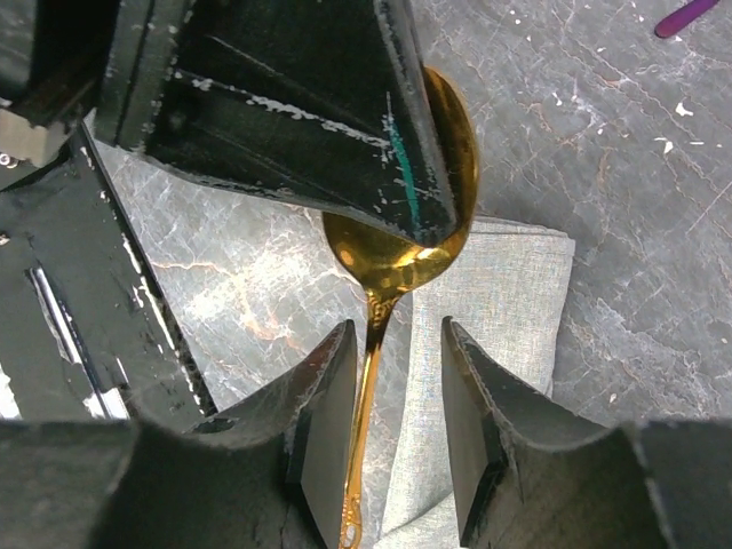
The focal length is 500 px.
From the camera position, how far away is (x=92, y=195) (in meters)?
0.352

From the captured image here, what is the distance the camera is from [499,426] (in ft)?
0.239

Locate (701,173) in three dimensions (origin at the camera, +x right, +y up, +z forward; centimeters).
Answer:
(20.6, 6.2, 28.7)

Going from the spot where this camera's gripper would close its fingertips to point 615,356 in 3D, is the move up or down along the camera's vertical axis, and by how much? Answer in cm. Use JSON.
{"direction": "down", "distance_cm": 3.2}

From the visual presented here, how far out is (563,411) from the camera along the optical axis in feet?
0.266

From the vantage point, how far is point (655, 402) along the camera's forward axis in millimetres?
282

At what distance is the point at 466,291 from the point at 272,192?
185mm

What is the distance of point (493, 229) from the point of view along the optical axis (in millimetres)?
268

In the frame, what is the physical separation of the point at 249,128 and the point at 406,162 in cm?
3.7

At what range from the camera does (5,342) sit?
0.351 metres

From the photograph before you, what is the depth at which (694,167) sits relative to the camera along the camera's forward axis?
28.8cm

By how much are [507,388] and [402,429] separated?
203 millimetres

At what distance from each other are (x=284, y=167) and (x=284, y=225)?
21.1cm

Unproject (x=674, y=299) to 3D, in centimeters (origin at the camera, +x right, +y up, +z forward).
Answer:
(18.7, -1.5, 28.4)

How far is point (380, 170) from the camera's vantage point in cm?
12.1

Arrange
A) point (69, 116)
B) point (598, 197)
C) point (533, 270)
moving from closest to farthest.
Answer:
point (69, 116)
point (533, 270)
point (598, 197)

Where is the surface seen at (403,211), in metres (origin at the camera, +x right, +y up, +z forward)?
(0.010, 0.017, 0.130)

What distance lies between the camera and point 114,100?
94 mm

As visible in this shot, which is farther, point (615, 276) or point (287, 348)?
point (287, 348)

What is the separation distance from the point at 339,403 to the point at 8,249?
1.130ft

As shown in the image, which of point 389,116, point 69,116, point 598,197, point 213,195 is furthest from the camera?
point 213,195

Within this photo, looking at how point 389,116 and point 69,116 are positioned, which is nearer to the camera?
point 69,116

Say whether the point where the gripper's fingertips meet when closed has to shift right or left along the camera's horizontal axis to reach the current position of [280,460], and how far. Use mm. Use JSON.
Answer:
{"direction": "left", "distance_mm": 20}

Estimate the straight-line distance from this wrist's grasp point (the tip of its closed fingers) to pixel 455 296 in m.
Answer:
0.140

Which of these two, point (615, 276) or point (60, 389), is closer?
point (615, 276)

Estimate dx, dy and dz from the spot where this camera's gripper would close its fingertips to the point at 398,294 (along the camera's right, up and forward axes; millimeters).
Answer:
(0, 11, 0)

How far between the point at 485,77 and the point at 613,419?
22.8cm
